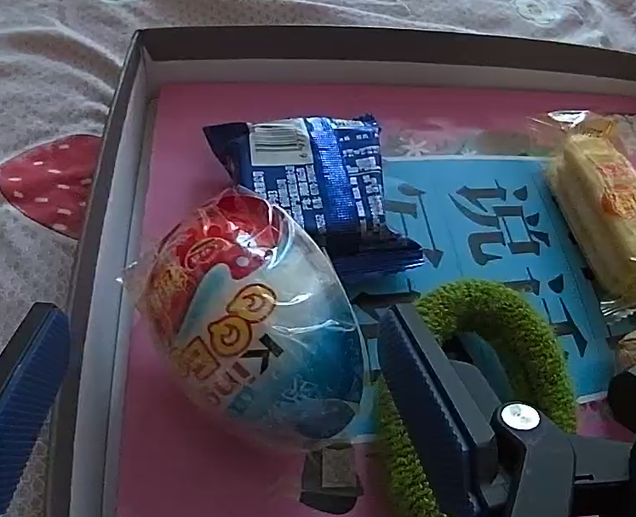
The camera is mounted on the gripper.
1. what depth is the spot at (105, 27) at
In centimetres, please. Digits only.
24.6
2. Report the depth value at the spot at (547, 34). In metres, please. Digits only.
0.293
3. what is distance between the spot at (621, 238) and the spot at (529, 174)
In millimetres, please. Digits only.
60
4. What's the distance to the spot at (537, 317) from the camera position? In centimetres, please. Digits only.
15.6
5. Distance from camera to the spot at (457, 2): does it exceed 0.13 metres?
yes
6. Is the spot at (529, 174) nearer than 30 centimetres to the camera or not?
yes
